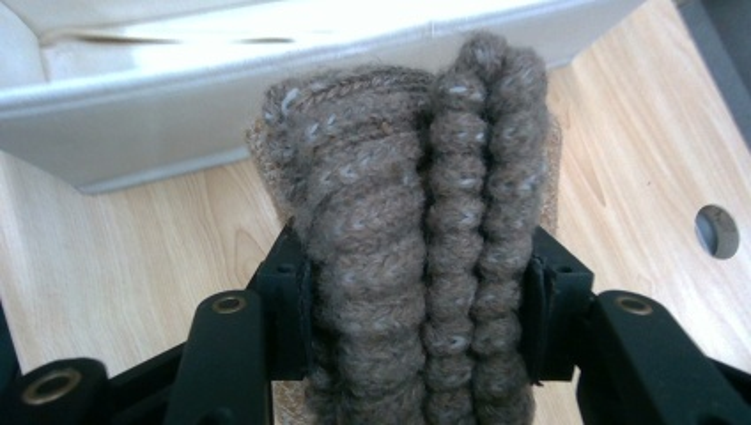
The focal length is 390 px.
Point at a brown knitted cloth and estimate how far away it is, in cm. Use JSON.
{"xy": [399, 156], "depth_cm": 7.7}
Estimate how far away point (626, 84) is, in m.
0.35
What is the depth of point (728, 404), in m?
0.05
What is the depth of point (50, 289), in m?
0.22
